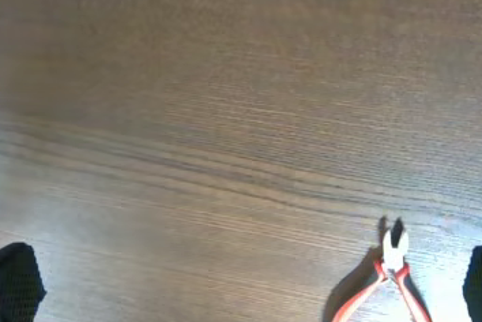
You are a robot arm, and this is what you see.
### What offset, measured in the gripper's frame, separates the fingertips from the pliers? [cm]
10.2 right, 16.6 down, 16.6 forward

